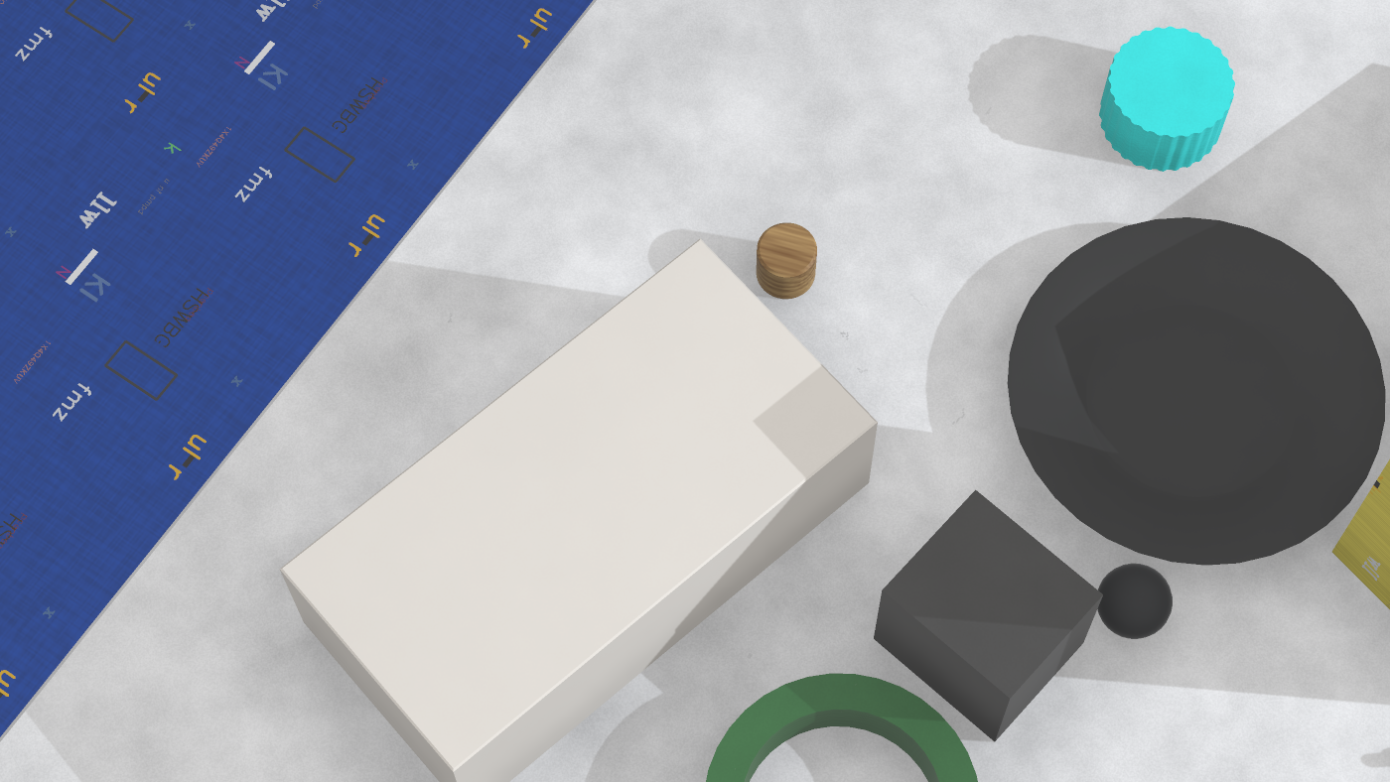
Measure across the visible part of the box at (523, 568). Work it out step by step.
Physical span ≈ 21.2 cm
Edge pixels: (368, 697), (798, 340)
Span in pixels = √((798 − 368)² + (697 − 340)²) = 559 px
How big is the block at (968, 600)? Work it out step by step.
Physical span ≈ 7.1 cm
Edge pixels: (915, 555), (1054, 673)
Span in pixels = √((1054 − 915)² + (673 − 555)²) = 182 px
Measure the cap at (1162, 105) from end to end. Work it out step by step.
Physical span ≈ 5.8 cm
Edge pixels: (1141, 165), (1189, 32)
Span in pixels = √((1189 − 1141)² + (165 − 32)²) = 141 px
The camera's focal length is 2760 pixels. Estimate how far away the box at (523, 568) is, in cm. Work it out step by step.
Distance from the camera = focal length × physical span / span in pixels = 2760 × 21.2 / 559 = 104.7 cm
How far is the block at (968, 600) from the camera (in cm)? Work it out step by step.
Distance from the camera = focal length × physical span / span in pixels = 2760 × 7.1 / 182 = 107.7 cm
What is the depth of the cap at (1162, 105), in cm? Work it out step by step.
Distance from the camera = focal length × physical span / span in pixels = 2760 × 5.8 / 141 = 113.5 cm
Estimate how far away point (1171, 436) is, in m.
1.111
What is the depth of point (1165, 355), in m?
1.124
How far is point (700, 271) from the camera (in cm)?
107.1
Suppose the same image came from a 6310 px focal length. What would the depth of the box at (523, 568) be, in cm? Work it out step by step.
Distance from the camera = focal length × physical span / span in pixels = 6310 × 21.2 / 559 = 239.3 cm
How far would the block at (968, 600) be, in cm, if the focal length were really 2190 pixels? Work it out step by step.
Distance from the camera = focal length × physical span / span in pixels = 2190 × 7.1 / 182 = 85.4 cm
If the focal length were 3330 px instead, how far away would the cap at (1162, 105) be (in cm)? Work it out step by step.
Distance from the camera = focal length × physical span / span in pixels = 3330 × 5.8 / 141 = 137.0 cm
